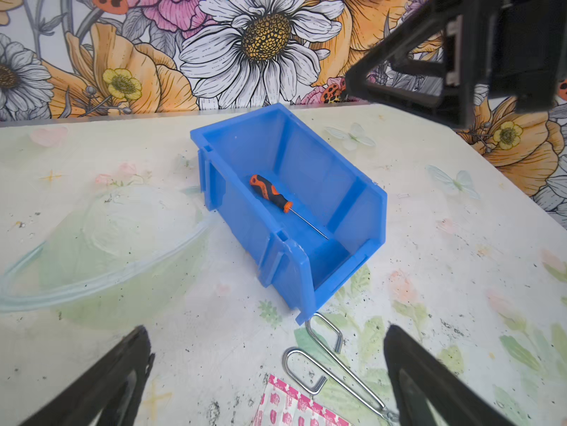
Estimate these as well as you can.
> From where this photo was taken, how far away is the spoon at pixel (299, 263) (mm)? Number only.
no spoon visible
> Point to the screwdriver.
(270, 192)
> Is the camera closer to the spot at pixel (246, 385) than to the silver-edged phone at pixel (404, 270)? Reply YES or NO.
not in the image
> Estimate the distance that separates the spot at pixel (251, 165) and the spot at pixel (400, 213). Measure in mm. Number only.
282
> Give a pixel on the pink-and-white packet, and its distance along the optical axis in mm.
(290, 405), 250 millimetres
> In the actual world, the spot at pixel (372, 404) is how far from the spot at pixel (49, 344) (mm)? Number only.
340
